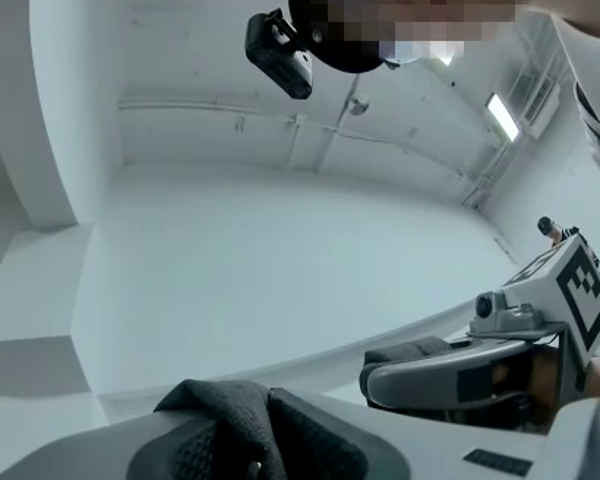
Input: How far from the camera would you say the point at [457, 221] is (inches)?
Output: ~104.7 in
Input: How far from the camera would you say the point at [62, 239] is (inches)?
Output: ~25.4 in
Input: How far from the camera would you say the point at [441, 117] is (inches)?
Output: ~99.6 in
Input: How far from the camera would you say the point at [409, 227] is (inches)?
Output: ~76.9 in
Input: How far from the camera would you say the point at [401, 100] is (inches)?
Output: ~87.9 in
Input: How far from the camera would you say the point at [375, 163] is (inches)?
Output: ~99.8 in
